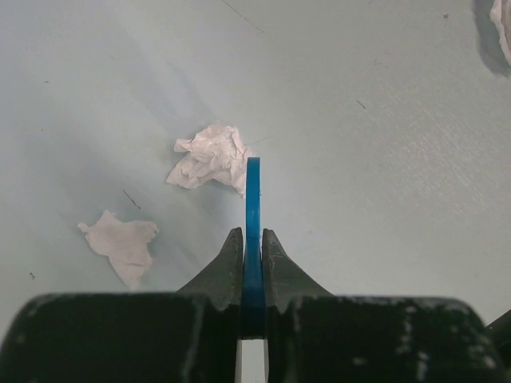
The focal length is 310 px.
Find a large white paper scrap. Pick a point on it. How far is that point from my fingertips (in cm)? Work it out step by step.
Where the fingertips would meet: pixel (254, 231), depth ~ 14.9 cm
Large white paper scrap: pixel (121, 241), depth ~ 31.0 cm
Forward = object depth - fingertip depth = 31.0 - 14.9 = 16.1 cm
Right of the fingertips ~ -13.4 cm
Down from the fingertips ~ 3.0 cm
Distance = sqrt(forward**2 + right**2 + down**2) = sqrt(16.1**2 + (-13.4)**2 + 3.0**2) = 21.2 cm
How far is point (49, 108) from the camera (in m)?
0.309
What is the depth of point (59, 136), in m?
0.310
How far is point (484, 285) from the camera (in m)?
0.291
